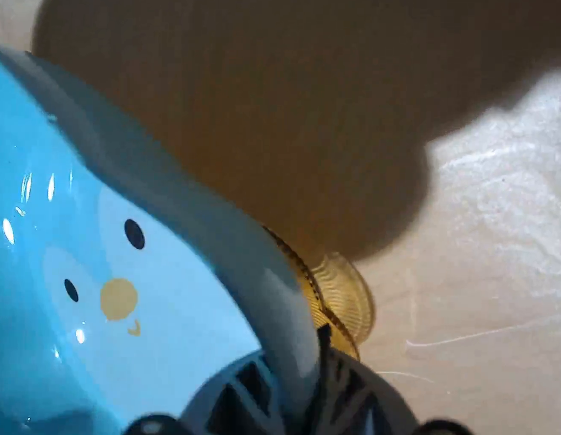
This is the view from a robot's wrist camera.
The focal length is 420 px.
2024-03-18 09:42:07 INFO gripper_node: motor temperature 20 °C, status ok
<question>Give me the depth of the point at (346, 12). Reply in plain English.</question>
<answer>Around 5.9 inches.</answer>
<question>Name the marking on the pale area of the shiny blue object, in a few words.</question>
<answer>A simple cartoon animal face</answer>
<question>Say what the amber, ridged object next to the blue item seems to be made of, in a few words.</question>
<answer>Translucent glass or plastic</answer>
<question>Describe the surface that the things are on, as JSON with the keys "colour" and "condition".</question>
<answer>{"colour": "beige", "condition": "scratched"}</answer>
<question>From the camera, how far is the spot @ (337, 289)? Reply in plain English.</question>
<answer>About 9.3 inches from the camera.</answer>
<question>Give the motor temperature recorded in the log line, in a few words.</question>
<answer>20 °C</answer>
